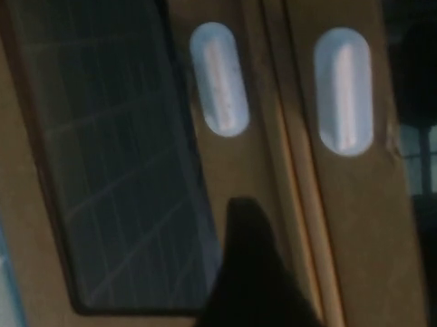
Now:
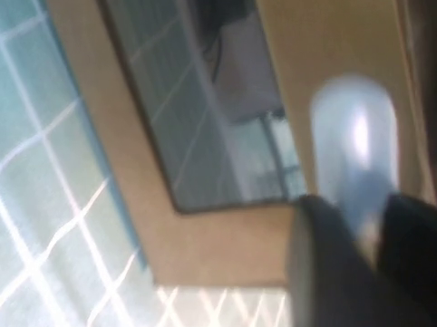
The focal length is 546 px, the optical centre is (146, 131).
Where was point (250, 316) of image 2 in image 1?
out of view
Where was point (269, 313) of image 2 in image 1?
out of view
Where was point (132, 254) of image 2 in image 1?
out of view
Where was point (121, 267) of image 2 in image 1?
out of view
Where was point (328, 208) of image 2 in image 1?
on the gripper
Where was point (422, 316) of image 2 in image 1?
on the gripper
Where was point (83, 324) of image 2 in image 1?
out of view
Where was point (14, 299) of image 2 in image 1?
out of view
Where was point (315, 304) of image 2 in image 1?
on the gripper
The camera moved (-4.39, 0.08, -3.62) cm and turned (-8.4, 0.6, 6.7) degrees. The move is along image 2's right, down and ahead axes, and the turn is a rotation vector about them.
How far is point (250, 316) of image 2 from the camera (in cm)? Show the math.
In image 1: out of view, so can't triangulate
Estimated depth ≈ 46.6 cm
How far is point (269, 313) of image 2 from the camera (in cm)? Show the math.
In image 1: out of view, so can't triangulate
Estimated depth ≈ 50.3 cm
